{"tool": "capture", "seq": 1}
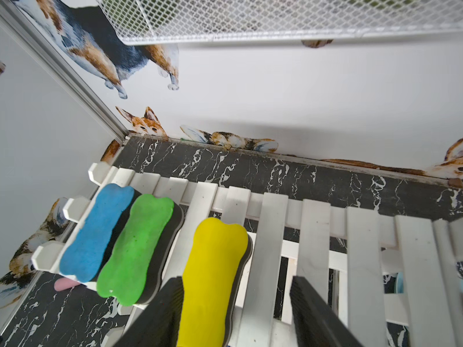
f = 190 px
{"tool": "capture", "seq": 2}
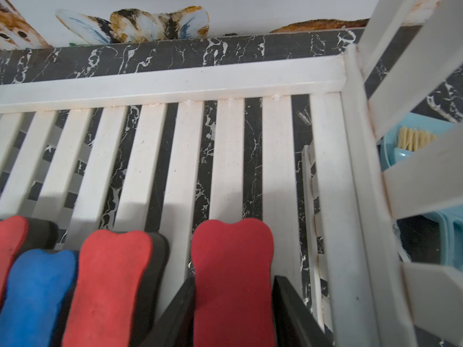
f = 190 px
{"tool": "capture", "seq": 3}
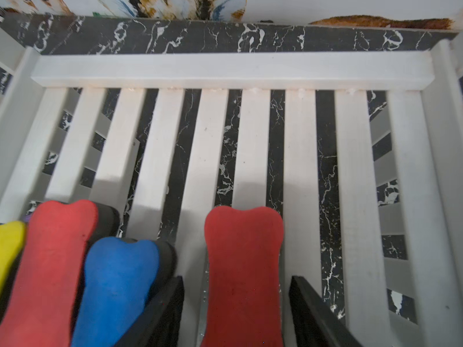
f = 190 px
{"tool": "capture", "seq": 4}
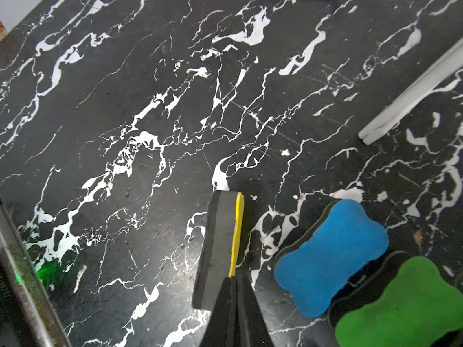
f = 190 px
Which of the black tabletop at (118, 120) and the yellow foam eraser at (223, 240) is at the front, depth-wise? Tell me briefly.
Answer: The yellow foam eraser sits closer.
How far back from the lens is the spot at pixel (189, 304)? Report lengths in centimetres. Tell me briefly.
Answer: 14.9 cm from the camera.
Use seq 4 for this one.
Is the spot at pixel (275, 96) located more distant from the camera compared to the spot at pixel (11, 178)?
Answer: No
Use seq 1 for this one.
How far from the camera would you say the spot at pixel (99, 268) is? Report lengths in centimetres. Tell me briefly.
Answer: Close to 14.1 cm.
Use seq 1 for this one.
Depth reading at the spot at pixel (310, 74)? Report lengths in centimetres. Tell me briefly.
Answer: 33.9 cm, roughly.
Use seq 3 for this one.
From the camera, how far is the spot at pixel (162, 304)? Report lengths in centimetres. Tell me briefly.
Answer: 7.5 cm.
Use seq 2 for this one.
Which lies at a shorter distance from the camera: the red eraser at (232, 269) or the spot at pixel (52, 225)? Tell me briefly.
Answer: The red eraser at (232, 269) is closer to the camera.
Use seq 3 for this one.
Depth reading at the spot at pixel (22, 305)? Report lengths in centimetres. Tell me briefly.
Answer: About 9.4 cm.
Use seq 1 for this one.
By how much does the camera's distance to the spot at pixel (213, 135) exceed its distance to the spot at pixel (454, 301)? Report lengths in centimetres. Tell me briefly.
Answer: 47.4 cm, approximately.
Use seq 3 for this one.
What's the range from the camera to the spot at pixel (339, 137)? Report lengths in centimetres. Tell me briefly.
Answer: About 12.0 cm.
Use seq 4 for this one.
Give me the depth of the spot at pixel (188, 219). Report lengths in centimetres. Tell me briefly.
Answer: It's 16.2 cm away.
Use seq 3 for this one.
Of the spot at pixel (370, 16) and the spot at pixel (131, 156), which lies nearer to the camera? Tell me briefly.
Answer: The spot at pixel (131, 156), by the look of it.
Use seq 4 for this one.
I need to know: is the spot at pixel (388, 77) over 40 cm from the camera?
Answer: No
